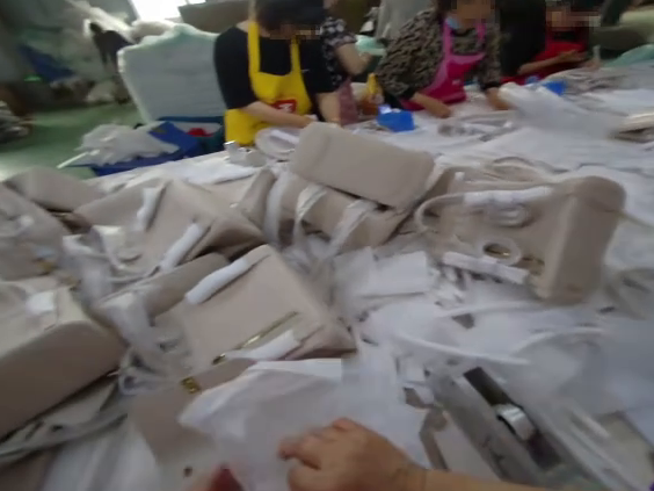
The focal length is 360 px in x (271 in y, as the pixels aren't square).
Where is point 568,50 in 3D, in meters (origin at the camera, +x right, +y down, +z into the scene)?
(1.325, -1.426, 1.882)

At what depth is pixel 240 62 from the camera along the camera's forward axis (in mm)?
1188

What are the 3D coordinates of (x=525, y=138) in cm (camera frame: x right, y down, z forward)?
(63.1, -45.7, 112.7)

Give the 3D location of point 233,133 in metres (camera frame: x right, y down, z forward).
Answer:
(-0.405, -0.645, 1.482)

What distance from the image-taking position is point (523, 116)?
1313mm

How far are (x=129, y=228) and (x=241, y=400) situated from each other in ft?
2.02

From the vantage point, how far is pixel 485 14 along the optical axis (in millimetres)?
1199

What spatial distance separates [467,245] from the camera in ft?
2.12

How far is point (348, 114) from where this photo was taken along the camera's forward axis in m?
1.84

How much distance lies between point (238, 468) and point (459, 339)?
37.5cm

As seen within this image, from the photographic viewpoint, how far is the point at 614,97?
1.42m

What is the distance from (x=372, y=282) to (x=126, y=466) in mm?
508

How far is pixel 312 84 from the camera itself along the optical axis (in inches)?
53.12

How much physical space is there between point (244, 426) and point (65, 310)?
40.1cm

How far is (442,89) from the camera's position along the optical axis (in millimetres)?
1579

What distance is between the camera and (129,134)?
7.720ft

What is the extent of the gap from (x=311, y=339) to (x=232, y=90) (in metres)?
1.25

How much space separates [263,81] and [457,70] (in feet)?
2.75
